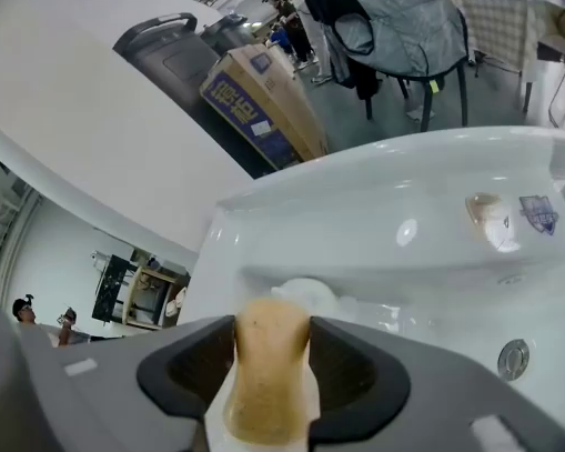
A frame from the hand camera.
the sink at pixel x=382, y=197 depth (from camera): 14.1 cm.
the cardboard box at pixel x=259, y=102 camera range: 46.0 cm.
point x=309, y=133 compared to point x=409, y=148, nearer: Point x=409, y=148.
